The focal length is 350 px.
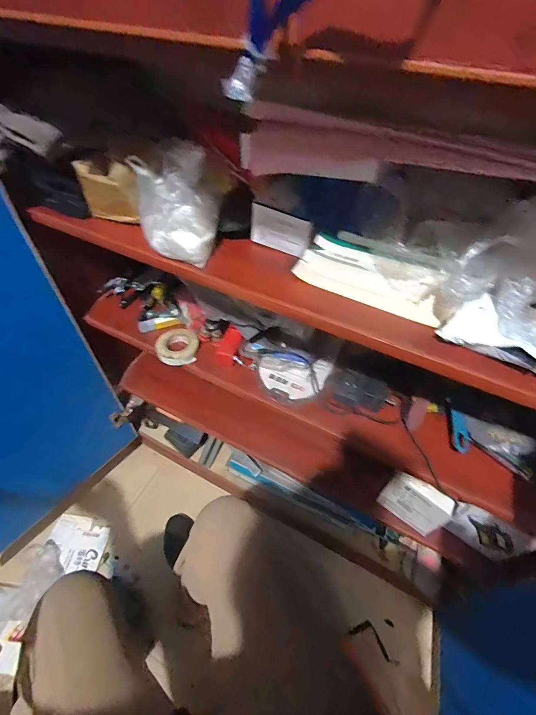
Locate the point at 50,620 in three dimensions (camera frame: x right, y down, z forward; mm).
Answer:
(-334, 402, 532)

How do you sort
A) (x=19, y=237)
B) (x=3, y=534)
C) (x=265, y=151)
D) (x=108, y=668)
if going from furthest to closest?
(x=3, y=534) > (x=19, y=237) > (x=108, y=668) > (x=265, y=151)

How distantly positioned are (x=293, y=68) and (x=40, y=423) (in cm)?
92.3

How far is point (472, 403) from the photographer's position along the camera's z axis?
0.557 meters

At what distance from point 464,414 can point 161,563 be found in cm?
85.8

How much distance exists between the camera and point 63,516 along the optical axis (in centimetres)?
101.4

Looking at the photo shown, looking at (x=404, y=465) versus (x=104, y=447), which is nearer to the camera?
(x=404, y=465)

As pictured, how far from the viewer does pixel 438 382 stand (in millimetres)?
597

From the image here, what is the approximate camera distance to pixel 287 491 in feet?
3.151

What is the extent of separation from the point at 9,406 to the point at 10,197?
503 mm

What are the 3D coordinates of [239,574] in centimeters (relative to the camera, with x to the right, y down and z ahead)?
(-7.0, 52.4, 84.1)

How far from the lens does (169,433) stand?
1.064 m

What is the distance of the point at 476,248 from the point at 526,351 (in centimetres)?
11.7

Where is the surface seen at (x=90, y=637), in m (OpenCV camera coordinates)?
(-0.284, 0.448, 0.555)

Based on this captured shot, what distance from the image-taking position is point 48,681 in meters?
0.478

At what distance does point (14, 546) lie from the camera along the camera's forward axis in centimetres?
91.2

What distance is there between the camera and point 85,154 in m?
0.526

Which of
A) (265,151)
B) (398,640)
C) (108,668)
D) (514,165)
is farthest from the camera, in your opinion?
(398,640)

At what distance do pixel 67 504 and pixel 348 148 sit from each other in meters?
1.152

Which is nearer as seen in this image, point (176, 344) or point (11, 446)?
point (176, 344)

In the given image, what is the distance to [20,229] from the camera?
61.2cm

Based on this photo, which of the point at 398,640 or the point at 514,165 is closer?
the point at 514,165

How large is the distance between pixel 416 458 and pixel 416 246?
1.175 feet
